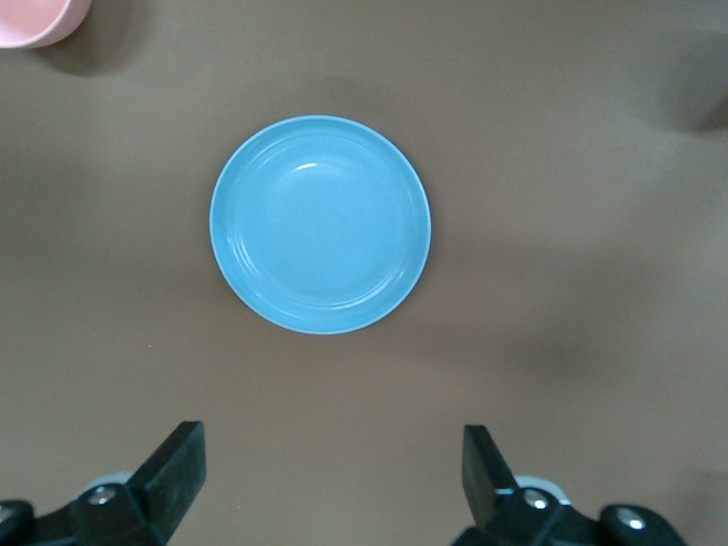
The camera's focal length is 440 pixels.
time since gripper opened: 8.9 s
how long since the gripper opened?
8.9 s
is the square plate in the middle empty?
The plate is round, not square, and it's empty.
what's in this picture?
A round blue plate on a plain grey-brown surface, with part of a pink item at the top left and two black gripper fingers at the bottom.
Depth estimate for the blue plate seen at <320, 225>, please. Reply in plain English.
Approximately 415 mm.
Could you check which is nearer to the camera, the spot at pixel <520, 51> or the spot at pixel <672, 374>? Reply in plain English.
Closer: the spot at pixel <520, 51>
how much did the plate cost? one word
Unknown
